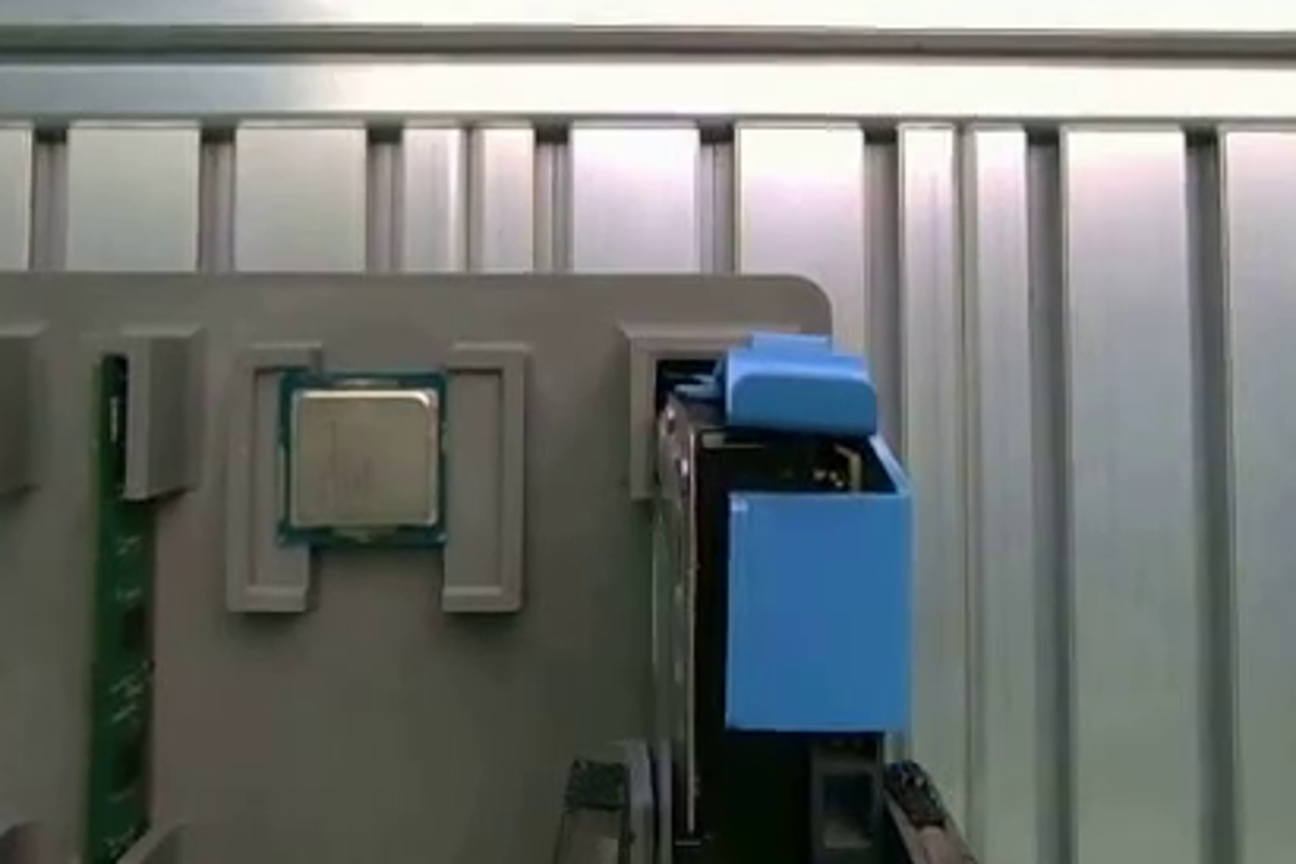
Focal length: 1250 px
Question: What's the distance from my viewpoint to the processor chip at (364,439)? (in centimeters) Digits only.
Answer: 27.2

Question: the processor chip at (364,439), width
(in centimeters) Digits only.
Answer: 3.4

